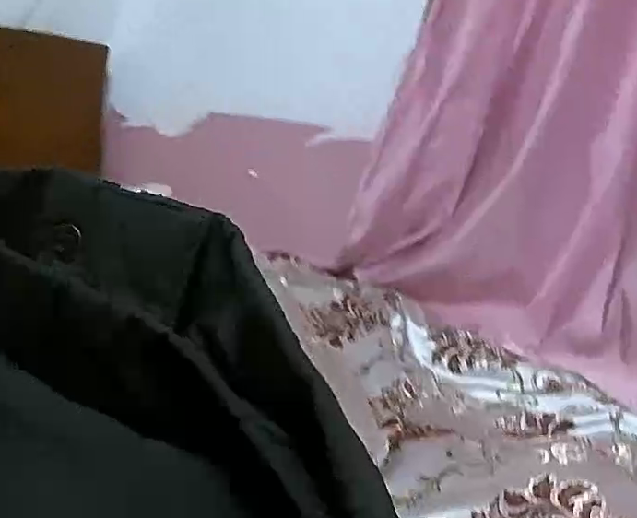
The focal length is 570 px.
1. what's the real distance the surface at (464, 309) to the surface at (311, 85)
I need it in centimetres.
Approx. 66.4 cm
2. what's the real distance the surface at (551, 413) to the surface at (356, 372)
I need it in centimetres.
Approx. 34.5 cm
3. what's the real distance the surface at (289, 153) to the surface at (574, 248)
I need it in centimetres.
Approx. 71.7 cm
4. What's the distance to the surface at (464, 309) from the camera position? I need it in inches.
Approx. 47.6 in
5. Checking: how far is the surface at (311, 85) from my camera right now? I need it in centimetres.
Approx. 137.5 cm
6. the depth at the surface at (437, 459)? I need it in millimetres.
Approx. 587 mm
